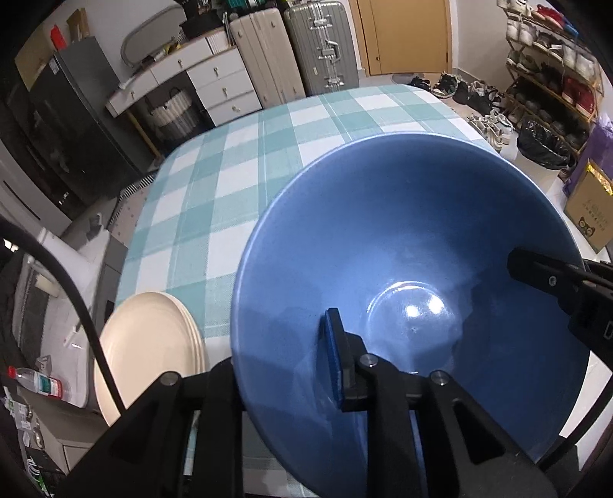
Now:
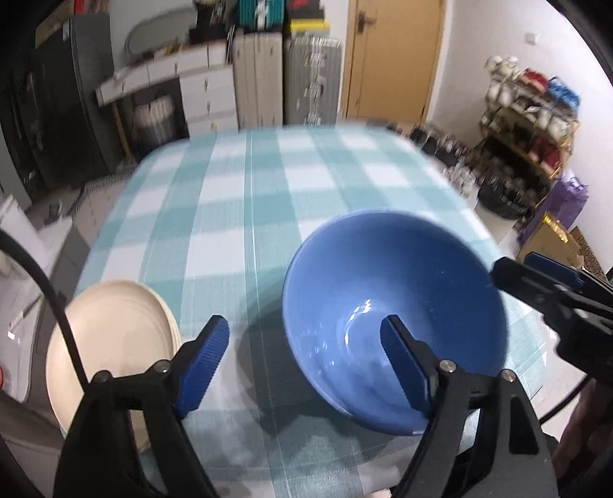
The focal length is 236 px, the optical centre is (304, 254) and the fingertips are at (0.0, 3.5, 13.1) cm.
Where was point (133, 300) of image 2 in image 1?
[160, 309]
